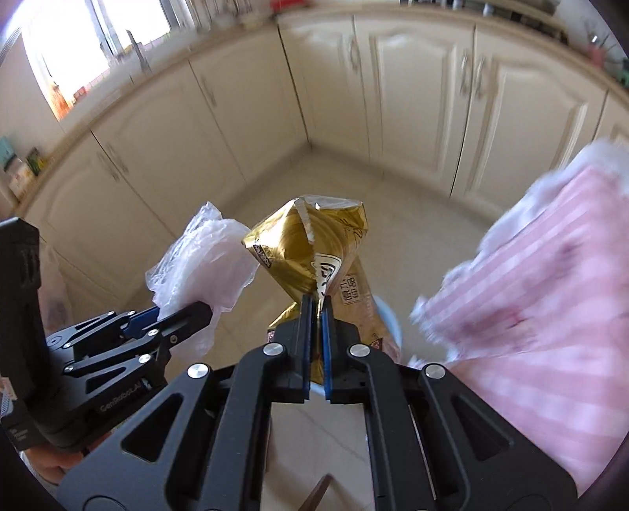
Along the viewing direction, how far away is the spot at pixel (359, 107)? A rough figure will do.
857mm
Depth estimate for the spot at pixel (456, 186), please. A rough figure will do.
792mm
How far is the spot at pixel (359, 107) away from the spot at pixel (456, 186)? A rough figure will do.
492mm
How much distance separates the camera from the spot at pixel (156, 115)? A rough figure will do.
636mm
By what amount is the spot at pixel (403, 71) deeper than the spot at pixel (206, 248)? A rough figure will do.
456mm
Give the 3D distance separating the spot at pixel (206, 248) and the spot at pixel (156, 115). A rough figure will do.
832mm
